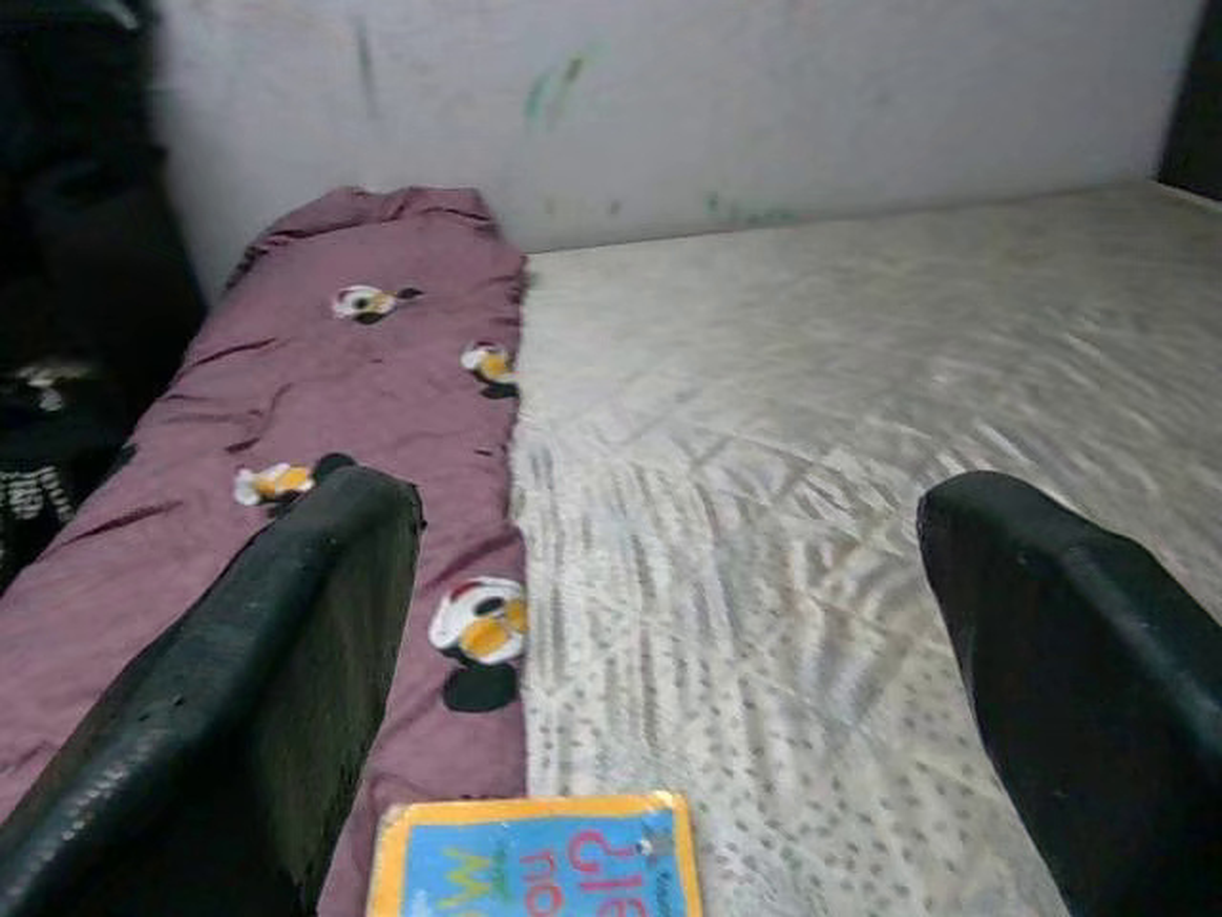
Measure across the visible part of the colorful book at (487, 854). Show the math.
Real span ≈ 17.9 cm
Opposite edges: (375, 854), (694, 854)
Apparent span = 694 - 375 = 319 px
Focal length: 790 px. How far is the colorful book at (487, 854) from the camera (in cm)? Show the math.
Distance from the camera = focal length * real span / apparent span = 790 * 17.9 / 319 = 44.3 cm
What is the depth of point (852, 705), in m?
0.526
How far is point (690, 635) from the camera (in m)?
0.593
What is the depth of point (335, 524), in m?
0.078
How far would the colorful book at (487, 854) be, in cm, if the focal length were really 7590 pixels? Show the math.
Distance from the camera = focal length * real span / apparent span = 7590 * 17.9 / 319 = 425.9 cm
